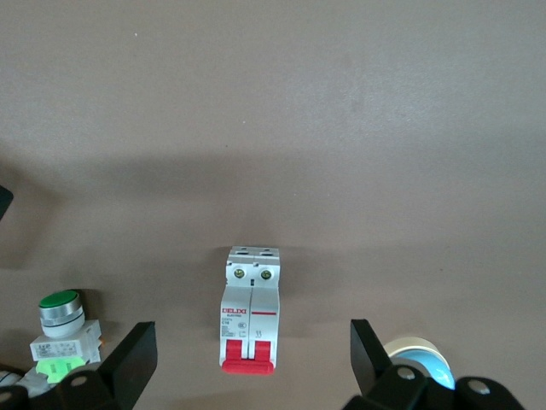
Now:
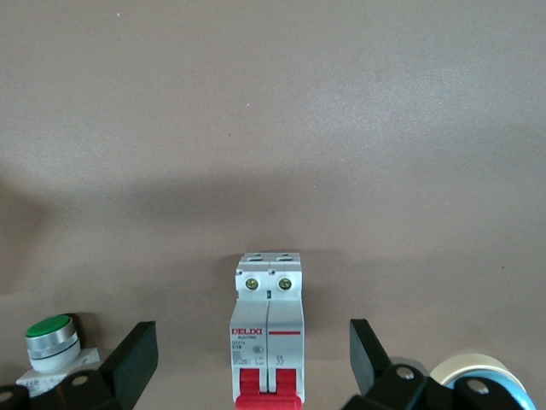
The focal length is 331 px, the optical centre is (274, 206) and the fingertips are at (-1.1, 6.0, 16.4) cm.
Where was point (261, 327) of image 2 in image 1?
[246, 308]
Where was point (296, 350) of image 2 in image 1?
[272, 327]
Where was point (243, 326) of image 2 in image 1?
[231, 307]
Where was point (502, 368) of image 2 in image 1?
[433, 349]
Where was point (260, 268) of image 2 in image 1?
[246, 261]
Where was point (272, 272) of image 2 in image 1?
[256, 265]
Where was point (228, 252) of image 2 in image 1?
[218, 244]
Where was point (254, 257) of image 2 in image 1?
[241, 250]
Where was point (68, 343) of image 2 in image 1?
[75, 315]
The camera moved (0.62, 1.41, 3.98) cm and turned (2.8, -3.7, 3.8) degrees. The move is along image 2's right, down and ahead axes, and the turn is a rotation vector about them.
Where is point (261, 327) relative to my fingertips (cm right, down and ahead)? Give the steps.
Same point in image 1: (246, 308)
Lens distortion: small, but the shift is too small to rely on once the turn is undone
Estimated depth: about 15.9 cm
Right of the camera = (x - centre x) * depth / focal length = (261 - 274) * 15.9 / 331 = -0.6 cm
Down from the camera = (y - centre y) * depth / focal length = (327 - 206) * 15.9 / 331 = 5.8 cm
From the fingertips = (right, down, depth) - fingertips = (-0.6, 5.8, 15.9) - (-1.1, 6.0, 16.4) = (0.5, -0.2, -0.5) cm
Between the fingers? yes
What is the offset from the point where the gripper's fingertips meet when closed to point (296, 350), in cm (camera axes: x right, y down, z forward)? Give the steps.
Same point in image 1: (272, 327)
Lens distortion: small
With the camera's turn undone = (272, 327) rotated by (-2.8, 3.7, -3.8) degrees = (302, 345)
Disparity in x = 302 - 296 = 6 px, too small to triangulate
Estimated depth: about 15.8 cm
Right of the camera = (x - centre x) * depth / focal length = (296 - 274) * 15.8 / 331 = 1.1 cm
Down from the camera = (y - centre y) * depth / focal length = (350 - 206) * 15.8 / 331 = 6.9 cm
From the fingertips = (right, down, depth) - fingertips = (1.1, 6.9, 15.8) - (-1.1, 6.0, 16.4) = (2.2, 0.9, -0.6) cm
Between the fingers? maybe
